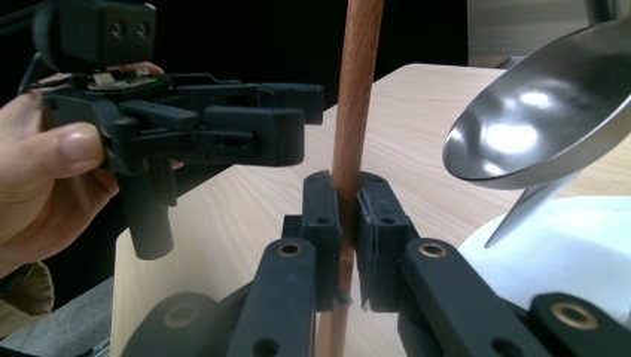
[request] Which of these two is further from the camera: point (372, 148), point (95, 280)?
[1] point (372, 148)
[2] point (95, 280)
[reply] 2
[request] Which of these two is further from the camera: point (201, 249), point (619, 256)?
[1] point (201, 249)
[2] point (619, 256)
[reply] 1
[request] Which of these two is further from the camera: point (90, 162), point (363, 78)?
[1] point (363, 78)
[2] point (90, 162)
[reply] 2
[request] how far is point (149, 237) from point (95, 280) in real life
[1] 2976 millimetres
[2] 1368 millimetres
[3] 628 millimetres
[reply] 2
